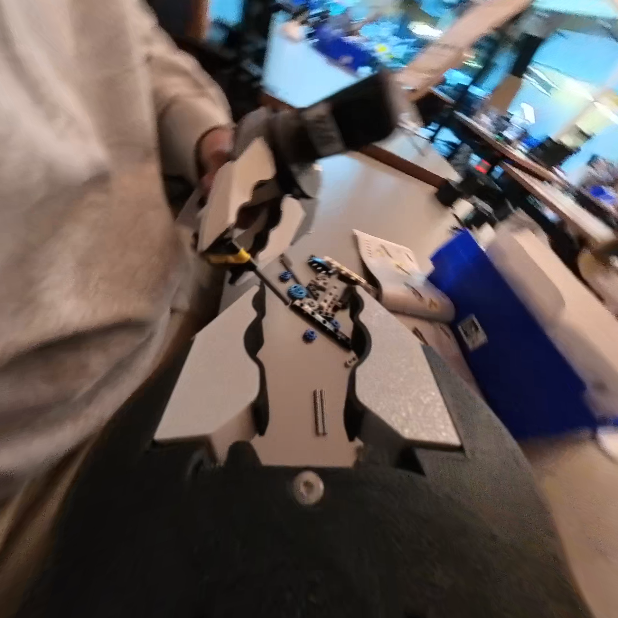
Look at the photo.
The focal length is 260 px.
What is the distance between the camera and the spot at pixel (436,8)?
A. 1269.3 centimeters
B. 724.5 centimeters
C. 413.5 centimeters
C
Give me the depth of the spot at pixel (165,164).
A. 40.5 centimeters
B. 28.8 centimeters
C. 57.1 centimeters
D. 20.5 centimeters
B
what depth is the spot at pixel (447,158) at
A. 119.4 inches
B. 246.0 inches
A
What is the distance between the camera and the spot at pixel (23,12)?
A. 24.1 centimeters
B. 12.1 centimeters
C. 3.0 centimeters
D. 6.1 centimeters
B
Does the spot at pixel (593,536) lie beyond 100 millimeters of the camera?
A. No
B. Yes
B
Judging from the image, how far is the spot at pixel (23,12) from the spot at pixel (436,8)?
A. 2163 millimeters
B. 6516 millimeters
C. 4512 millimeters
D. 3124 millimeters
B
